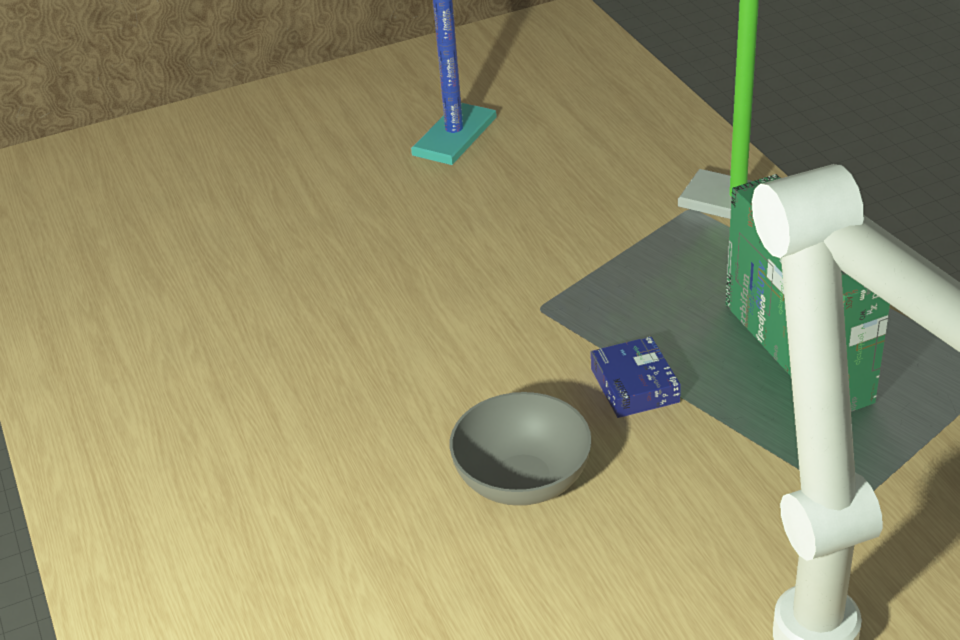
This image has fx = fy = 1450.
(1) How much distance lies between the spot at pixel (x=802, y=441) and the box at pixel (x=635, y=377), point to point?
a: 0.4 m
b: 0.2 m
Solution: a
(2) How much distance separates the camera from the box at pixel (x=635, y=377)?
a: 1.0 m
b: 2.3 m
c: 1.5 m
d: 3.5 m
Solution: c
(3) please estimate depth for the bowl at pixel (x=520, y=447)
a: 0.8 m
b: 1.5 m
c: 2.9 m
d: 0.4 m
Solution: b
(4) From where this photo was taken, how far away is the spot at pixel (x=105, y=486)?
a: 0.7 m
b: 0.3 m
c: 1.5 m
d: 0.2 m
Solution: c
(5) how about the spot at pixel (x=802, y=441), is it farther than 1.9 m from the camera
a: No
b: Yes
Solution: a
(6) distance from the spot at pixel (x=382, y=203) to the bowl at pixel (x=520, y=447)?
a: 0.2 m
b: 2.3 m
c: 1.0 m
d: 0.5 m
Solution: d
